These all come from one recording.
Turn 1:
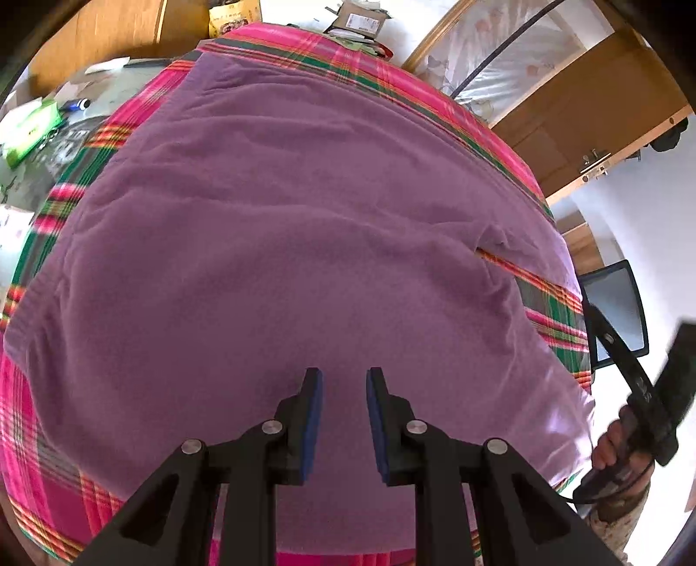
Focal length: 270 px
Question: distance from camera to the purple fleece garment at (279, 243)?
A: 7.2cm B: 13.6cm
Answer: B

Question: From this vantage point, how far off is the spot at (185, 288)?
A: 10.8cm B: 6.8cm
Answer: A

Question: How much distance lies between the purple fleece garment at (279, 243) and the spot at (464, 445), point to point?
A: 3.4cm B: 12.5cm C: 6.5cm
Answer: B

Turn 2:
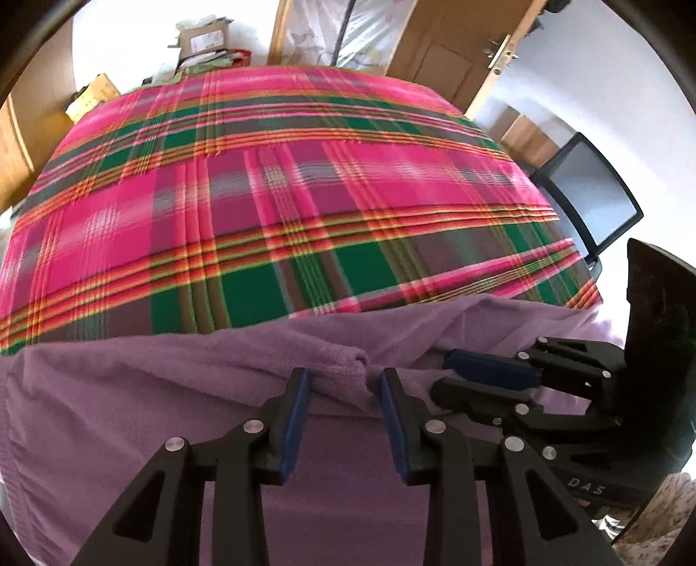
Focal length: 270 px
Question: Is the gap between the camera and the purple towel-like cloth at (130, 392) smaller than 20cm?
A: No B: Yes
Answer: B

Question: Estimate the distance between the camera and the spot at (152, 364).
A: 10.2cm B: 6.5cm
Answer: A

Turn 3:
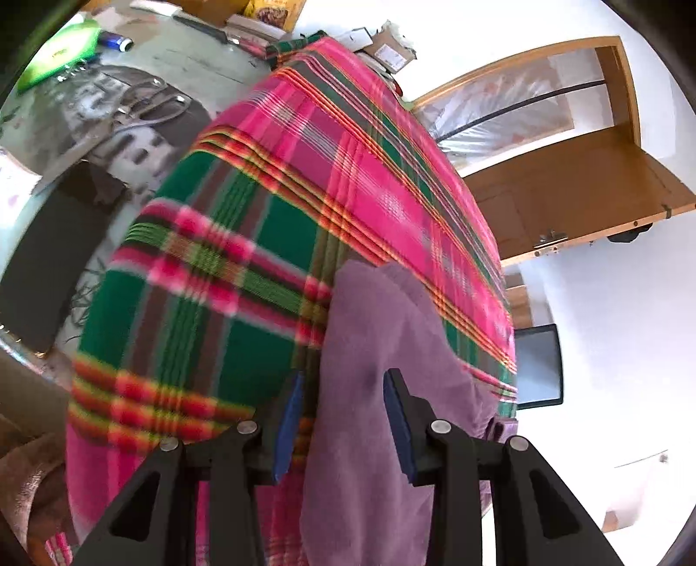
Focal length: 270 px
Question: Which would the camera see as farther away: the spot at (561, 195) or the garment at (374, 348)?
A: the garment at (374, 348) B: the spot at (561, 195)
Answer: B

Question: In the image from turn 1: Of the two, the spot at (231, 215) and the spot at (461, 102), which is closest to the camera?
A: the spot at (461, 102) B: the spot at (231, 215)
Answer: B

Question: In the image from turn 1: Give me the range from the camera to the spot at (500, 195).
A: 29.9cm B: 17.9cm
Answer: A

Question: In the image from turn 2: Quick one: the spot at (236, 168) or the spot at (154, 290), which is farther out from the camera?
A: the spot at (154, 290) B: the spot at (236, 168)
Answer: B

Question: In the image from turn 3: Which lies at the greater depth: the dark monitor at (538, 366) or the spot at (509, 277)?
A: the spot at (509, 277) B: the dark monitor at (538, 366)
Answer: A

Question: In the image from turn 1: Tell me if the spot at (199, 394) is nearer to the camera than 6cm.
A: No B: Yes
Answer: A

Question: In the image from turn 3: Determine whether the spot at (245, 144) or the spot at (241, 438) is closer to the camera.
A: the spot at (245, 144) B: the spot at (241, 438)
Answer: B

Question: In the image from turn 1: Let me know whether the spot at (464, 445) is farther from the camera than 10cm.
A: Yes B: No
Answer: B

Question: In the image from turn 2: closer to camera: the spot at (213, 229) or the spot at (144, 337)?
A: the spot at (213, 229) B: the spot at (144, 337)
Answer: B

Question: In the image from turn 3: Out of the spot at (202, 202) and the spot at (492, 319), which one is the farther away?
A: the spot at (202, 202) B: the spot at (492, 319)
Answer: B

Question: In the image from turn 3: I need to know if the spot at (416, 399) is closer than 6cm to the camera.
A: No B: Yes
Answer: A

